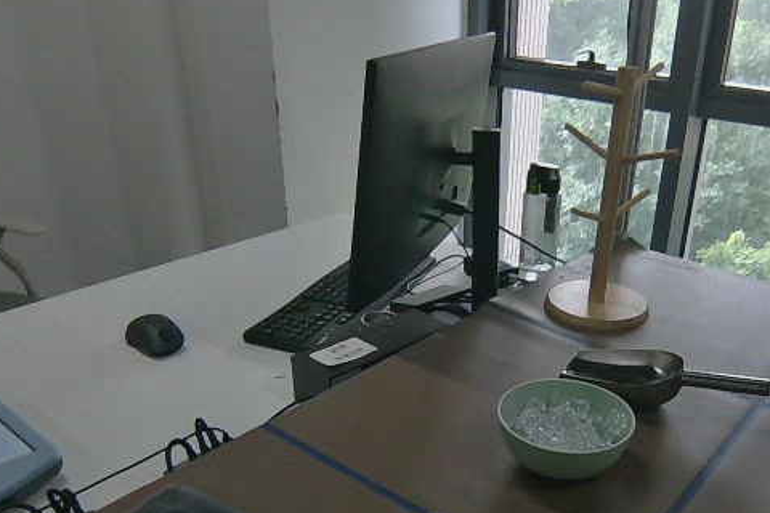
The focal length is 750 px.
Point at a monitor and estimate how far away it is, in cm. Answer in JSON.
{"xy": [427, 93], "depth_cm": 97.6}
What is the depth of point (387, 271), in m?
1.009
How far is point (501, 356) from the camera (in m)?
0.951
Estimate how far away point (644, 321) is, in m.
1.069
